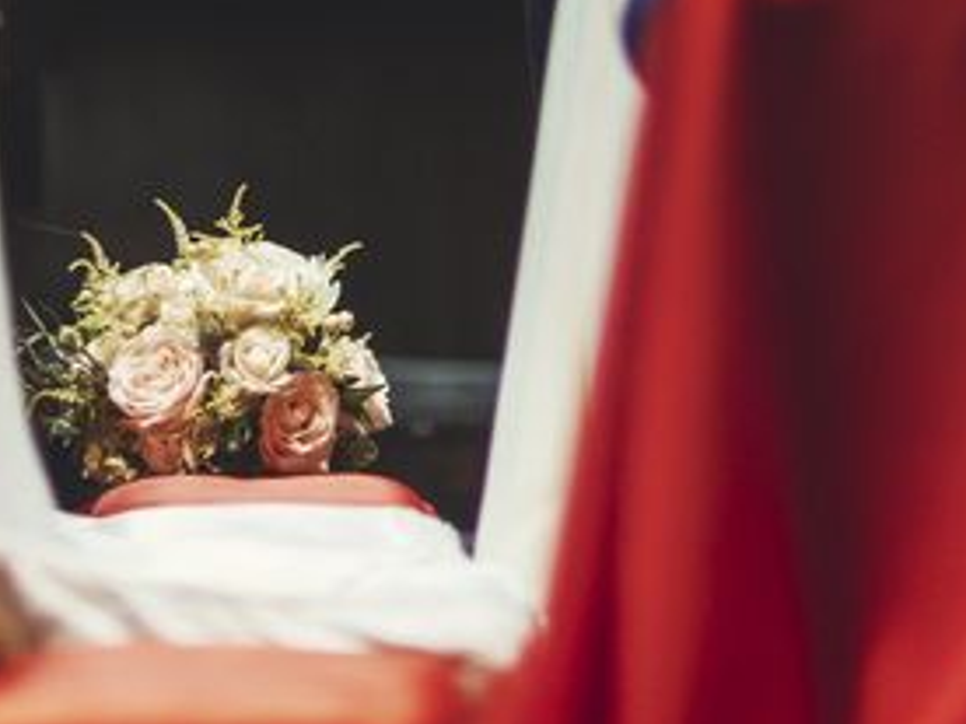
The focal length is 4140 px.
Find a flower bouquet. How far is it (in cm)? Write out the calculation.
Location: (208, 362)
Edges: (22, 362), (376, 362)
Apparent size = 376 - 22 = 354 px
Actual size ≈ 25.0 cm
Depth = focal length · actual size / apparent size = 4140 · 25.0 / 354 = 292.4 cm
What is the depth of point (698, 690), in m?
1.91
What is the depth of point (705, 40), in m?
1.91
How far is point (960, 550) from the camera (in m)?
1.90
